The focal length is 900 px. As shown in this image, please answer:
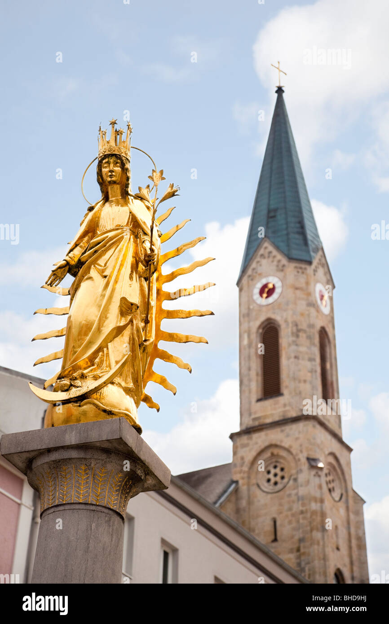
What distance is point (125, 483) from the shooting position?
22.5 feet

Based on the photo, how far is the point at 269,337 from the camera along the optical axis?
4172 cm

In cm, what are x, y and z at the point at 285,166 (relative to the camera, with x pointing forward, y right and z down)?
(4772, 484, -771)

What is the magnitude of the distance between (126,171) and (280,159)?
4061cm

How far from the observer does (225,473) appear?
4247 cm

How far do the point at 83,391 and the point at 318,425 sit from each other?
3266cm

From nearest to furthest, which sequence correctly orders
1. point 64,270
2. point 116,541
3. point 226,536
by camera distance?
point 116,541, point 64,270, point 226,536

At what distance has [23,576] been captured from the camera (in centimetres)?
1530

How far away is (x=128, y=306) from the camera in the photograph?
24.5 ft

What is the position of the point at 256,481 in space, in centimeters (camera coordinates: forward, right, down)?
(3891, 268, 733)

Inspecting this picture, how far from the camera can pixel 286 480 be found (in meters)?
37.8

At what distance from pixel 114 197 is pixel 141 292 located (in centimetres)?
116

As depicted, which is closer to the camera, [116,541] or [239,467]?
[116,541]

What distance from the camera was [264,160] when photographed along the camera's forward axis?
49094mm

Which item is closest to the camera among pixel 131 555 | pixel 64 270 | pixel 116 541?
pixel 116 541

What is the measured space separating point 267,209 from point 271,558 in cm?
2447

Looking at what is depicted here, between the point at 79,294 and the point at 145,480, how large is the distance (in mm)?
1690

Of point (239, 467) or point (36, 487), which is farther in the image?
point (239, 467)

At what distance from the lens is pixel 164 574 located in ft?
63.7

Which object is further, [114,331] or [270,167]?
[270,167]

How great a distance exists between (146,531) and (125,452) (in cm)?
1267

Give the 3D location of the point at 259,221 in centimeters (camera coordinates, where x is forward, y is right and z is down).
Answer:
(4597, 333, -461)

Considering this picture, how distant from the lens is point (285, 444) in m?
38.3
